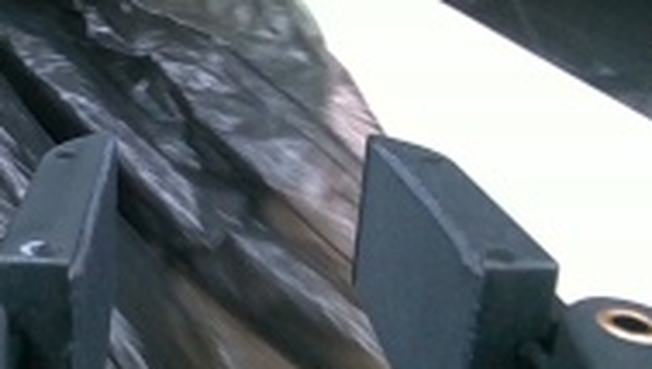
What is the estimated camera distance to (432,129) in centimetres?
52.9

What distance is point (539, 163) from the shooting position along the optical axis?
20.17 inches

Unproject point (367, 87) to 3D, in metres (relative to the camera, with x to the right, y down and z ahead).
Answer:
(0.028, -0.070, 0.553)

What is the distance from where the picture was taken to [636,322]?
0.074 metres

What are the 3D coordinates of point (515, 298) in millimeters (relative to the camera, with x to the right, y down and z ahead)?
(17, 10, 74)

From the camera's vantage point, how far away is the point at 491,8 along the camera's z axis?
5.883 ft

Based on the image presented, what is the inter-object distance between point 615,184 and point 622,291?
0.297 ft

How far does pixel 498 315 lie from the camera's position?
0.074 m

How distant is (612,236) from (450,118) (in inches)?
4.98

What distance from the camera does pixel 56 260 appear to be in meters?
0.065

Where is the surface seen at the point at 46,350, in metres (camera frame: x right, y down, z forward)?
(-0.026, 0.015, 0.066)

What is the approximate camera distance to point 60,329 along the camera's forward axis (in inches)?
2.60

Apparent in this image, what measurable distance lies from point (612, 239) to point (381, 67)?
0.656 ft

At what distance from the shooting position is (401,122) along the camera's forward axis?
0.529 metres

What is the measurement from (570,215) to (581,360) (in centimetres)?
42.8

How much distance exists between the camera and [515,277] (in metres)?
0.074
